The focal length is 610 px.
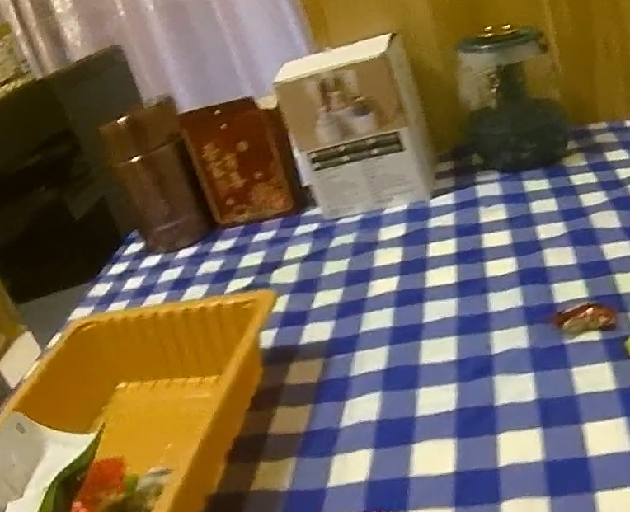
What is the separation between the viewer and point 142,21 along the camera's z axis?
1.64 m

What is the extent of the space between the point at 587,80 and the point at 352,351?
53.3 cm

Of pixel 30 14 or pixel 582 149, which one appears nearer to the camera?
pixel 582 149

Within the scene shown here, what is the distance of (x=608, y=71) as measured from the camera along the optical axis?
0.74 m

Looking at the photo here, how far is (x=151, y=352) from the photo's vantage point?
0.54 m

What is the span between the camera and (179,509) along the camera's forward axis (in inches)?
13.32

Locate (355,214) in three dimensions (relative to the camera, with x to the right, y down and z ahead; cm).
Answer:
(4.8, -5.0, 74.1)

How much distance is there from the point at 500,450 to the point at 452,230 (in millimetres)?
313

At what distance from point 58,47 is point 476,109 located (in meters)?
1.44

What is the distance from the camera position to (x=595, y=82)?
0.76 metres

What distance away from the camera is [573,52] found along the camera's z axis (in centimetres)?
74.1

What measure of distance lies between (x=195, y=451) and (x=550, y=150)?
1.804ft

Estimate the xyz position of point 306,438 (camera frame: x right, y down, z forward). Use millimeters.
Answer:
(-6, 128, 421)

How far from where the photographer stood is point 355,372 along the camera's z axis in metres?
0.47

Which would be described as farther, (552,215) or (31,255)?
(31,255)

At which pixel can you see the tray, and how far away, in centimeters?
(187, 360), 52.9 centimeters

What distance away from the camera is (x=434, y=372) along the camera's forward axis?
0.44 metres

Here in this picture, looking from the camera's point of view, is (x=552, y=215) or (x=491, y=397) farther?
(x=552, y=215)
